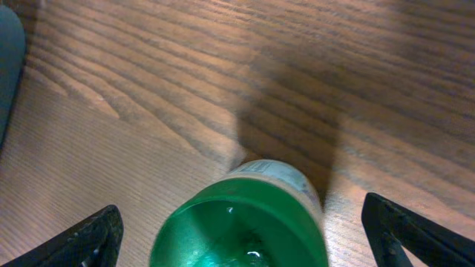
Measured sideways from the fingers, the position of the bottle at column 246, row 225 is 0.004 m to the right.
